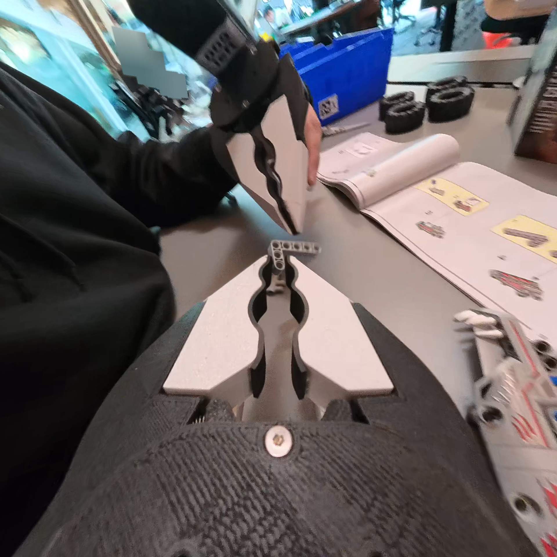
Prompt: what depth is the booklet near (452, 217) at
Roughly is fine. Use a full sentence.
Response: Relative to the camera, the booklet near (452, 217) sits at a depth of 22 cm.

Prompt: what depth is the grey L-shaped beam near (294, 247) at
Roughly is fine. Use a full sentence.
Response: Relative to the camera, the grey L-shaped beam near (294, 247) sits at a depth of 16 cm.

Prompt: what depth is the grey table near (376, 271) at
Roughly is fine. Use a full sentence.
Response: Relative to the camera, the grey table near (376, 271) sits at a depth of 21 cm.

